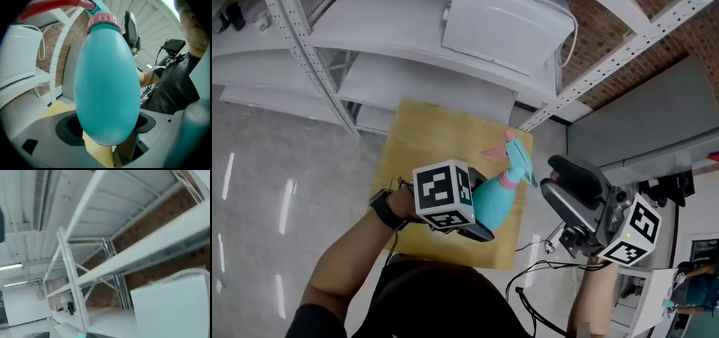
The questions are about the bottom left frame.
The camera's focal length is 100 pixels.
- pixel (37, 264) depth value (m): 3.30
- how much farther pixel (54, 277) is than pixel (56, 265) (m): 0.78
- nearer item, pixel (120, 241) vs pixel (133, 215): pixel (133, 215)
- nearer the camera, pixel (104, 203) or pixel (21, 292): pixel (104, 203)
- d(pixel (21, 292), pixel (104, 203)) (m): 5.79
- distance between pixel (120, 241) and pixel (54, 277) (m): 1.88
